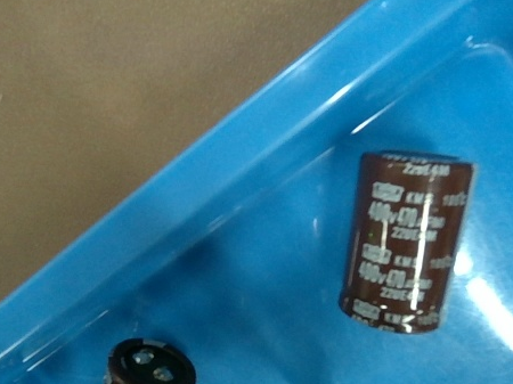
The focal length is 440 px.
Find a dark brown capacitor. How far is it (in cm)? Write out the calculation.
Pixel: (412, 197)
Opposite edges: (392, 331), (419, 153)
Size in pixels = √((419 - 392)² + (331 - 153)²) = 180 px
Real size ≈ 4.7 cm
Depth = focal length × real size / size in pixels = 440 × 4.7 / 180 = 11.5 cm
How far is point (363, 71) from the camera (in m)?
0.100
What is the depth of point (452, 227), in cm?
11.1
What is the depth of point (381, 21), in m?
0.096
